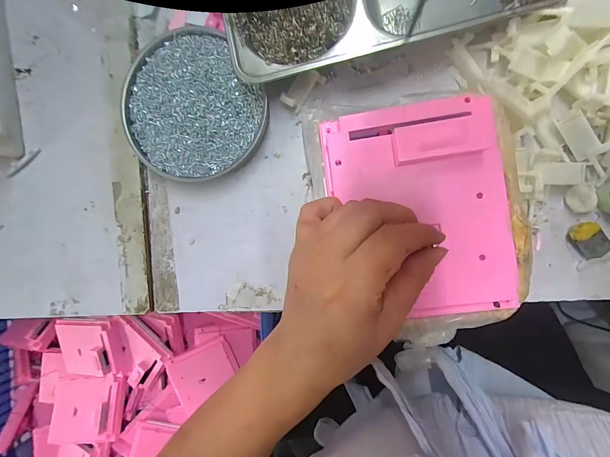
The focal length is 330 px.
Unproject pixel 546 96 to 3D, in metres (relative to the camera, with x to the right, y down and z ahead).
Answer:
(0.190, -0.104, 0.259)

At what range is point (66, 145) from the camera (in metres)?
0.33

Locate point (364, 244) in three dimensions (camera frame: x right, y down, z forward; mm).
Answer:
(33, 9, 180)

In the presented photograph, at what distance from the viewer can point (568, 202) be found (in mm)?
277

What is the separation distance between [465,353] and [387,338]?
17.7cm

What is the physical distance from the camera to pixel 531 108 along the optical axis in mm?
262

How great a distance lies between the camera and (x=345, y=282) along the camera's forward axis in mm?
168

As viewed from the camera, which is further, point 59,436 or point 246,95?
point 59,436

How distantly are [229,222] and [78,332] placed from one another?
23.95 inches

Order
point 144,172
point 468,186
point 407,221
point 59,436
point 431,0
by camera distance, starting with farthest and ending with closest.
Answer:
point 59,436
point 144,172
point 431,0
point 468,186
point 407,221

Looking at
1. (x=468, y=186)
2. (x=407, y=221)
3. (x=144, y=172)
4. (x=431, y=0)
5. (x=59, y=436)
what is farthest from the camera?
(x=59, y=436)

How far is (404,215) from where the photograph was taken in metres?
0.20

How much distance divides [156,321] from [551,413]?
0.71 m

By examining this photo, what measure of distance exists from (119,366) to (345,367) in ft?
2.32

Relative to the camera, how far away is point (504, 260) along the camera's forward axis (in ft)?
0.78

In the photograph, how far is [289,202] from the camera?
1.029 feet

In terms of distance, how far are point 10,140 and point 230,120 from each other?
0.751 ft

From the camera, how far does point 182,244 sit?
12.95 inches

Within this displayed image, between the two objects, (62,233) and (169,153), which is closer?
(169,153)

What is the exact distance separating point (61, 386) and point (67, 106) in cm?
74.3

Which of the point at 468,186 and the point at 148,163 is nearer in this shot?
the point at 468,186

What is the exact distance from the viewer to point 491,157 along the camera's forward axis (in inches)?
9.24

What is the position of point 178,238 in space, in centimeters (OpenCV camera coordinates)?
(-12.7, 1.0, 32.9)
